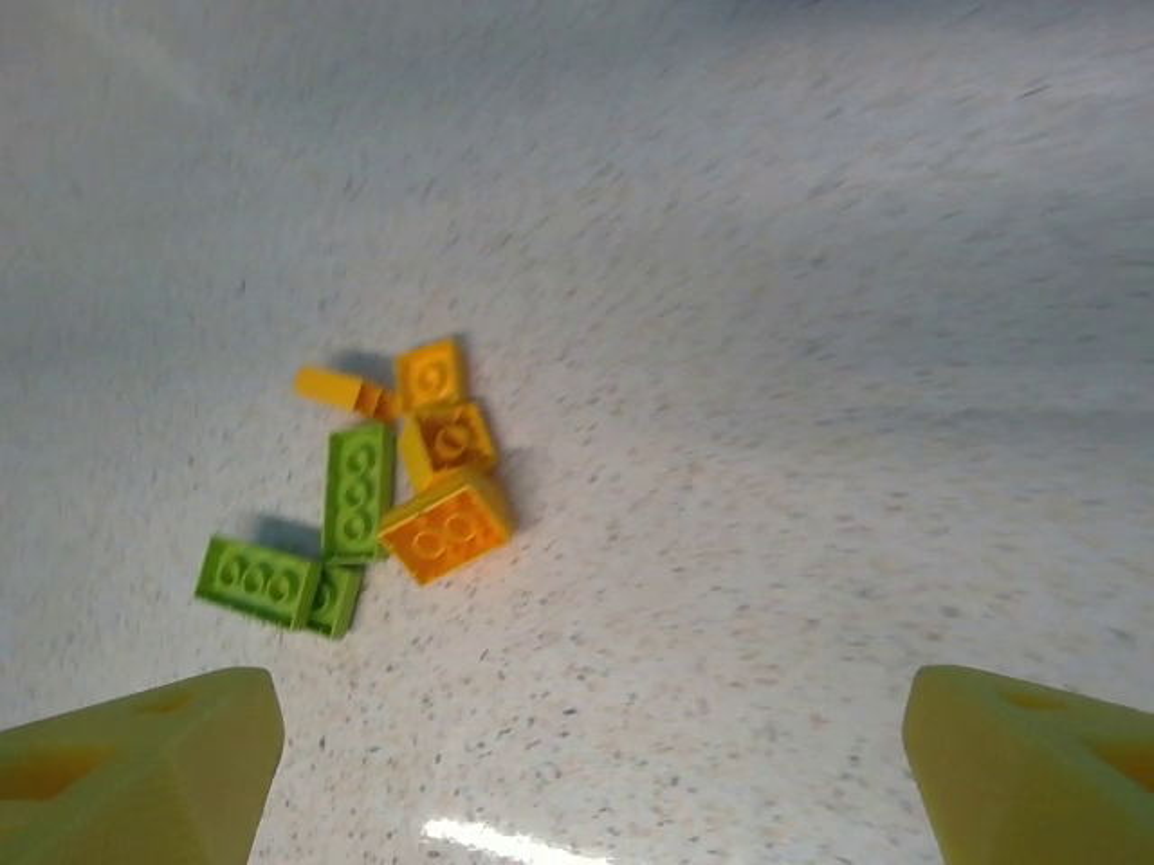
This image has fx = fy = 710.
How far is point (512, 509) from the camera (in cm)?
31.5
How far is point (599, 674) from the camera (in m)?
0.286
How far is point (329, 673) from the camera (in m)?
0.331
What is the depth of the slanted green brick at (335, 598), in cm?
32.4
